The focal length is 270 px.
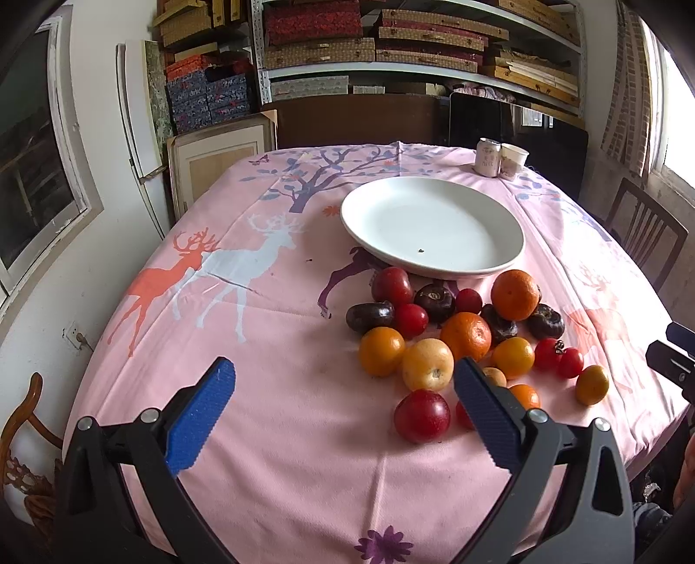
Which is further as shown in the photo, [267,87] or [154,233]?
[154,233]

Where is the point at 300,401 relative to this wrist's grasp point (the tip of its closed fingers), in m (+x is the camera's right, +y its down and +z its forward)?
(-0.033, 0.056, 0.063)

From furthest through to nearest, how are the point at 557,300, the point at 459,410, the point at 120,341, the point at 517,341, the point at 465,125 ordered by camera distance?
the point at 465,125 > the point at 557,300 > the point at 120,341 > the point at 517,341 > the point at 459,410

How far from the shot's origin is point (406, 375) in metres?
0.185

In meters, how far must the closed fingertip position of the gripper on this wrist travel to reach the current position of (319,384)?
0.090

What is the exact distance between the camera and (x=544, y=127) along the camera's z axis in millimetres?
950

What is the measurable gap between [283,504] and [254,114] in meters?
1.459

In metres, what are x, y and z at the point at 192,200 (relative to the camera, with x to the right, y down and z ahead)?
(-0.849, -0.480, 1.277)

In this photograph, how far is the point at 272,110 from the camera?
3.555 ft

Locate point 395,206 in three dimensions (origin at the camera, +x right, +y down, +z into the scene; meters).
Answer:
(0.082, -0.126, 0.406)

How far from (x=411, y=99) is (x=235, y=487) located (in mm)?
1465

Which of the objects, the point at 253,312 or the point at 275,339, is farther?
the point at 253,312

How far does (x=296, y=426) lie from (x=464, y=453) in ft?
0.408

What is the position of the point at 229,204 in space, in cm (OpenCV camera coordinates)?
(-21.5, -15.2, 45.4)

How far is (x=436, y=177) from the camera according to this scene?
0.528 m

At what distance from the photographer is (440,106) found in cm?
106.2

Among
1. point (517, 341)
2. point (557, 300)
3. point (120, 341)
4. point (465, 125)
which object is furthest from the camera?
point (465, 125)

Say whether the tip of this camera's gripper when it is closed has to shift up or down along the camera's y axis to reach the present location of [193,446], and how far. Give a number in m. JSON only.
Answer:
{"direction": "down", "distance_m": 0.019}

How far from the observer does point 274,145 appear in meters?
1.172

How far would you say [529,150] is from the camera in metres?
1.048

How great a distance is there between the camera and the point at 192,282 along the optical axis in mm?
298

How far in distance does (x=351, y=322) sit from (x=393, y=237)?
165mm

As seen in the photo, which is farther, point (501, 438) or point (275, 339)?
point (275, 339)

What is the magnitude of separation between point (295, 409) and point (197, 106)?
166.1 cm

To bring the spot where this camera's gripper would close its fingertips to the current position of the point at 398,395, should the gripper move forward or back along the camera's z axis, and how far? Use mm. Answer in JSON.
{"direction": "forward", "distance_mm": 63}

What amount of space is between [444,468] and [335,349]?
13.6 cm

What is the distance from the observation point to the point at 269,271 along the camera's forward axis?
1.025ft
